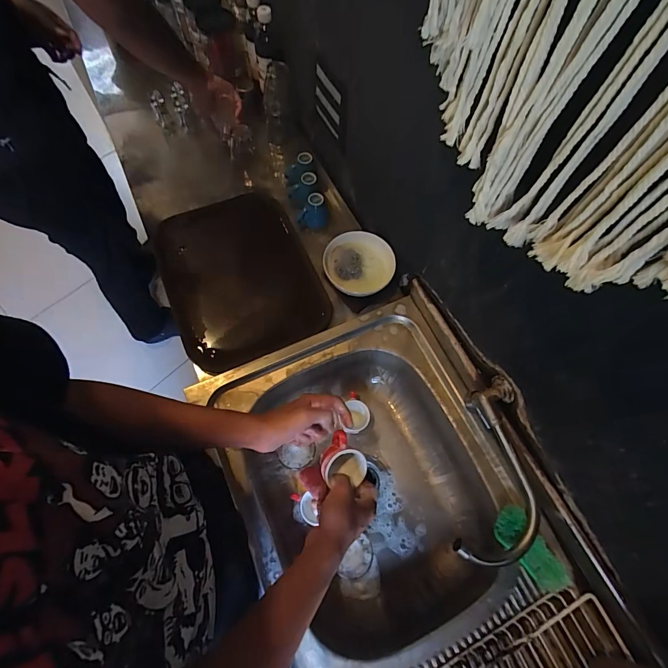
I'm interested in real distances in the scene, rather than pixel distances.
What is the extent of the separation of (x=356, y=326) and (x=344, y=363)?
8.1 cm

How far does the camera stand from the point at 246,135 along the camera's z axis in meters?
0.914

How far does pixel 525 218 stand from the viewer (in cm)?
36.9

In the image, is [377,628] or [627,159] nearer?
[627,159]

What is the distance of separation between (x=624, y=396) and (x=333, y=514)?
369 millimetres

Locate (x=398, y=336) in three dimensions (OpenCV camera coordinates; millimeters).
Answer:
(132, 4, 779)

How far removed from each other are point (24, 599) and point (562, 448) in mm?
606

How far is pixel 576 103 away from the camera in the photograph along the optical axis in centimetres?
28.5

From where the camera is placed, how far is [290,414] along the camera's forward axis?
512 millimetres

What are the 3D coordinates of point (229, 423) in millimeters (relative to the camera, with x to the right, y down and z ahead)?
(-134, 115, 487)

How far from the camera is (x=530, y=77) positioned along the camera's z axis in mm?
290

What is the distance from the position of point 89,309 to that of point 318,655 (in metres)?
1.586

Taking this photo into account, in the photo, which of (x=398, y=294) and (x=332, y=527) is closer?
(x=332, y=527)

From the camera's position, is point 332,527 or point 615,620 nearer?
point 332,527

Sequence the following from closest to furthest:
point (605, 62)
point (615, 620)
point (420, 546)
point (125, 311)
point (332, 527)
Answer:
point (605, 62) < point (332, 527) < point (615, 620) < point (420, 546) < point (125, 311)

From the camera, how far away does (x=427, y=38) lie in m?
0.374

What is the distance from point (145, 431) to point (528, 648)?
632mm

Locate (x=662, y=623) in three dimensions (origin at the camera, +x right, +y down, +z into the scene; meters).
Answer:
(0.420, 0.369, 0.484)

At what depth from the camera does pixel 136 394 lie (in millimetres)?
443

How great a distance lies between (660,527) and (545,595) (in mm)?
239

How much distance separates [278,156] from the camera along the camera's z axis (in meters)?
1.021

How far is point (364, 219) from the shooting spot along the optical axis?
2.918ft

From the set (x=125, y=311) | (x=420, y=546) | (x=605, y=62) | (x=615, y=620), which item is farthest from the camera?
(x=125, y=311)
